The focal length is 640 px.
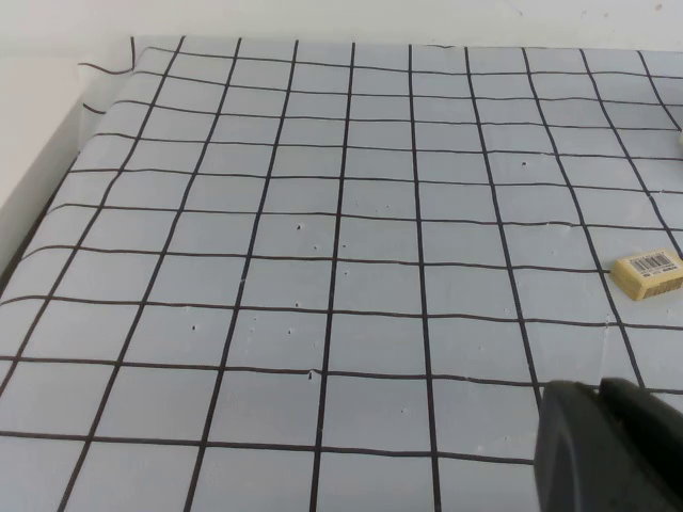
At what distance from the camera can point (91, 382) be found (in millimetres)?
306

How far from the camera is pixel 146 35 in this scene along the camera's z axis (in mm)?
591

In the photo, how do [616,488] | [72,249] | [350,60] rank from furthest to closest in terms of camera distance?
1. [350,60]
2. [72,249]
3. [616,488]

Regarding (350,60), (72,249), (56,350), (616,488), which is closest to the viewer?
(616,488)

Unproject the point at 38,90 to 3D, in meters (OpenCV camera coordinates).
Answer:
(-0.246, -0.144, 0.536)

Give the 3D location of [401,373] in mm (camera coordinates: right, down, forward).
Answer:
(31, 53, 311)

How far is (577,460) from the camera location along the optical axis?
0.08 m

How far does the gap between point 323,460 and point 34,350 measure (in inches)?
6.14

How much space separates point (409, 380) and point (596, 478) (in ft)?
0.76

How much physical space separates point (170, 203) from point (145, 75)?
7.06 inches

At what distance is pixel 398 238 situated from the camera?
0.39 meters

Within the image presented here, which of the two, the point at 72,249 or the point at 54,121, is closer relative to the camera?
the point at 72,249

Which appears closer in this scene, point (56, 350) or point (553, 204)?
point (56, 350)

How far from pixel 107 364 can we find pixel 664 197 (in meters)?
0.35

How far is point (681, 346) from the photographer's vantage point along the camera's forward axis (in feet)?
1.06

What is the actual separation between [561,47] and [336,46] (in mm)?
203

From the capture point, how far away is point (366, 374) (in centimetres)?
31.0

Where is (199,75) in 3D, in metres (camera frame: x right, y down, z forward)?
(-0.115, -0.158, 0.540)

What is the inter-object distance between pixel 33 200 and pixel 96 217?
0.07 m

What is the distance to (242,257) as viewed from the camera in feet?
1.23

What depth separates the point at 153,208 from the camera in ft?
1.34

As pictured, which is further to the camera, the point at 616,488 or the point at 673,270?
the point at 673,270

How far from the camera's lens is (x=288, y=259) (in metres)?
0.37
